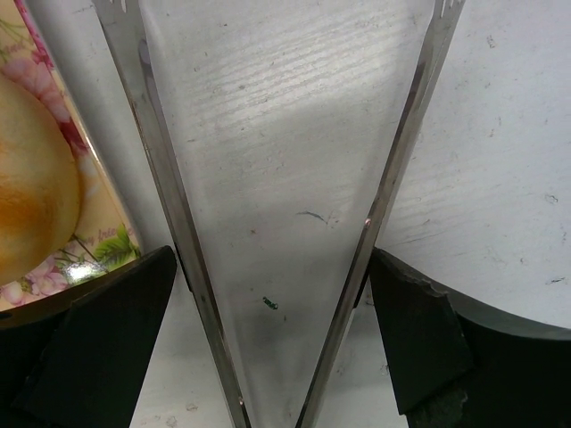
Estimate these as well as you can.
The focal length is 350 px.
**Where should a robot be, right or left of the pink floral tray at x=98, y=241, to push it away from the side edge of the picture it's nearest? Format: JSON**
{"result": "left"}

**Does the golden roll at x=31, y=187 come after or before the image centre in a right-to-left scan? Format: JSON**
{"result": "after"}

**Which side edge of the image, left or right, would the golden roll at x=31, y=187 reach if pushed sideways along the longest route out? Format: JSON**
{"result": "right"}

